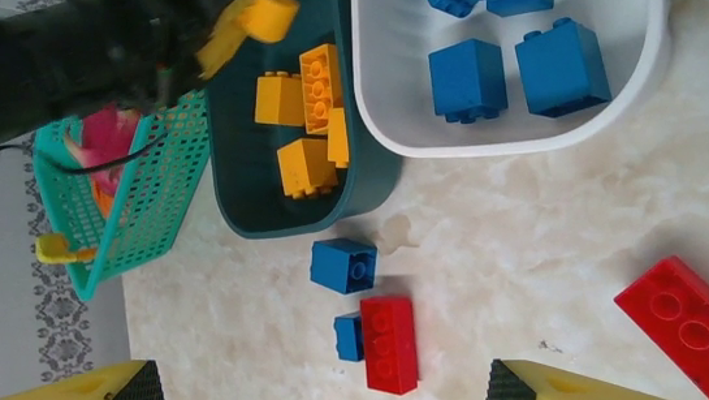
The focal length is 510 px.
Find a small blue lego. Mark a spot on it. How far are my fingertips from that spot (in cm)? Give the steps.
Where the fingertips would meet: pixel (326, 385), depth ≈ 9.3 cm
Small blue lego: pixel (561, 61), depth ≈ 25.4 cm
Forward = object depth − fingertip depth = 25.4 − 9.3 = 16.1 cm
Right of the fingertips ≈ 11.8 cm
Down from the fingertips ≈ -10.0 cm
Total distance = √(forward² + right² + down²) = √(16.1² + 11.8² + (-10.0)²) = 22.3 cm
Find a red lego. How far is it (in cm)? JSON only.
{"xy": [677, 309], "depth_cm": 23.1}
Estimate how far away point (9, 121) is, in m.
0.249
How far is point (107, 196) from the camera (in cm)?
59.3
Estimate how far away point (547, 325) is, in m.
0.296
